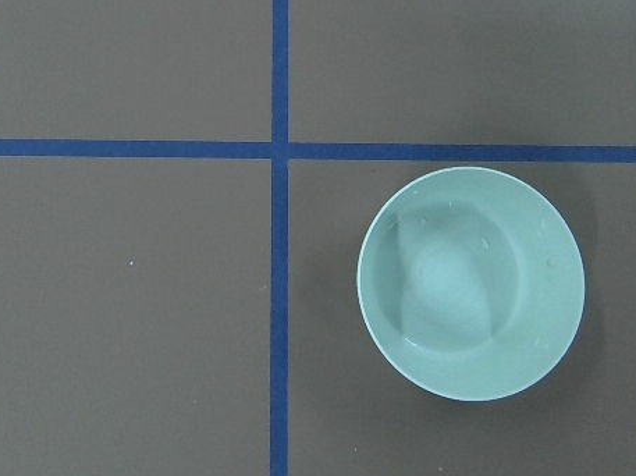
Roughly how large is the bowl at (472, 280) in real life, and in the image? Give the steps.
True size: about 12.3 cm
Edges: (471, 167), (471, 400)
Size in the image = 400 - 167 = 233 px
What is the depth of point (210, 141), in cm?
38.5
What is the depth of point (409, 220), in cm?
38.2
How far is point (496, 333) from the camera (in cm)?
37.9
